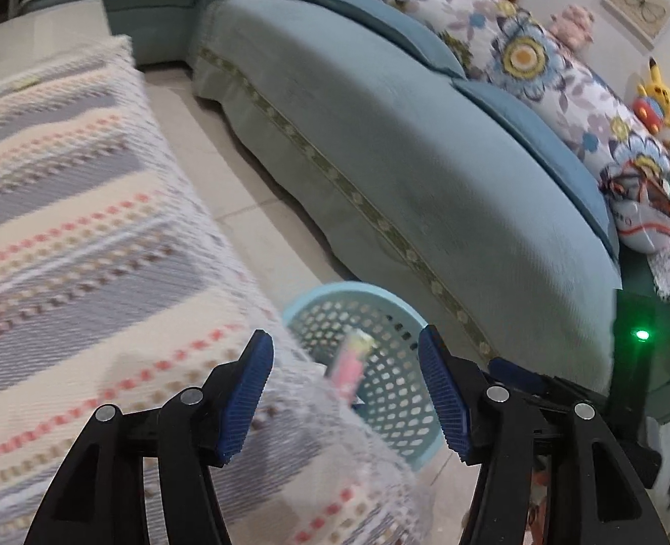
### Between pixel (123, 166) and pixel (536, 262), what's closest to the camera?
Pixel (123, 166)

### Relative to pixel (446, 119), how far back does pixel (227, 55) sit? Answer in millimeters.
About 188 mm

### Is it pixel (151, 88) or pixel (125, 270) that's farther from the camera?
Pixel (151, 88)

